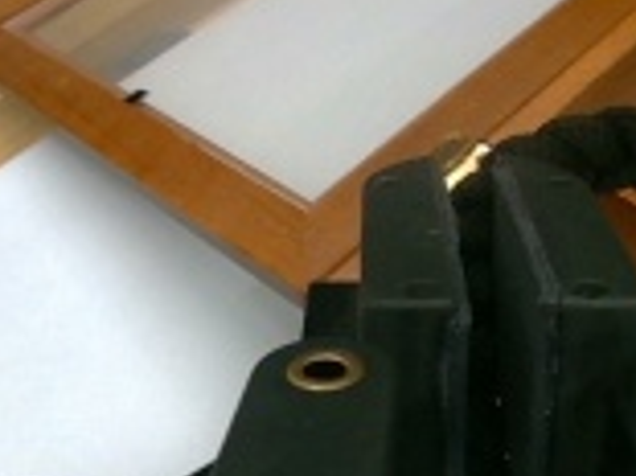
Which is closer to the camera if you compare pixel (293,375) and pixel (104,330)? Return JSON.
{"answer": "pixel (293,375)"}

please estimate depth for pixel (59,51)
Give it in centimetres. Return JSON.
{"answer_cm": 29.9}

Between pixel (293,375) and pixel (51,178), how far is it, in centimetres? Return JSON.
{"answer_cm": 22.4}

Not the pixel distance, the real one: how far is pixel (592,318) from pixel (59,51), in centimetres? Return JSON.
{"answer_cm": 25.4}

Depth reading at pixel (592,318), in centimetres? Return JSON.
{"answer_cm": 7.8}

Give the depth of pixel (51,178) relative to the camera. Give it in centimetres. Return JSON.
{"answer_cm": 28.4}

